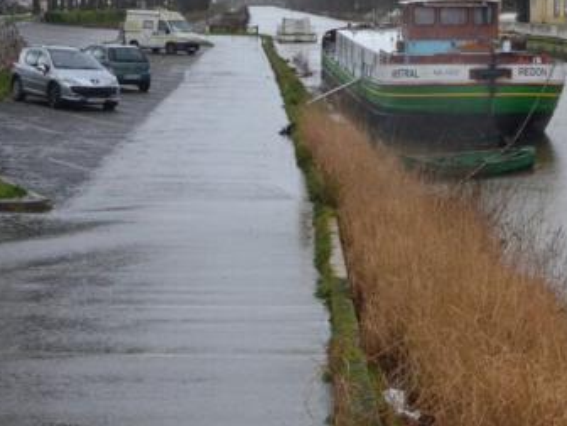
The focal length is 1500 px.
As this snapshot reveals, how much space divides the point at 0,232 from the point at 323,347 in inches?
277

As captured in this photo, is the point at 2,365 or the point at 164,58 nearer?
the point at 2,365

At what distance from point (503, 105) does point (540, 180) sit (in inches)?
214

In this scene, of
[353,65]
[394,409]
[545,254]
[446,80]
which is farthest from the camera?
[353,65]

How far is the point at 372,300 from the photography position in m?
11.0

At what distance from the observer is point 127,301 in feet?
41.3

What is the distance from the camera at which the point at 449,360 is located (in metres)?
8.32

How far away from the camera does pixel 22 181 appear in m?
21.5

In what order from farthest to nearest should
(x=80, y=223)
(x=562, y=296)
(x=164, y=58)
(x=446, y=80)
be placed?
(x=164, y=58), (x=446, y=80), (x=80, y=223), (x=562, y=296)

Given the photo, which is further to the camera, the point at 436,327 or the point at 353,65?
the point at 353,65

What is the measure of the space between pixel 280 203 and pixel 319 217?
6.91 feet

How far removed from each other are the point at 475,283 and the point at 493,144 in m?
23.8

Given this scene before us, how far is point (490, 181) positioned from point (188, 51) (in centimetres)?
4474

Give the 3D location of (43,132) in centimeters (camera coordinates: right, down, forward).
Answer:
(-474, -159, 2998)

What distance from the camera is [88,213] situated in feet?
60.7

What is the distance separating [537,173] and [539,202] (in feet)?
15.2

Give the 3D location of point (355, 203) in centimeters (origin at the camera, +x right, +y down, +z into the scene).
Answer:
(79, -10, 1654)

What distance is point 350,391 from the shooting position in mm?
8332

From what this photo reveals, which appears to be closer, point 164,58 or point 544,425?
point 544,425

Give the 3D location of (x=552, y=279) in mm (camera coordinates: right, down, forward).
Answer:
(2428, 605, 13416)

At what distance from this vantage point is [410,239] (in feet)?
41.4

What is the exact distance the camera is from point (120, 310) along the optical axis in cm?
1220

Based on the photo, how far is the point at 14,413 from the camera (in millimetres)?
8820
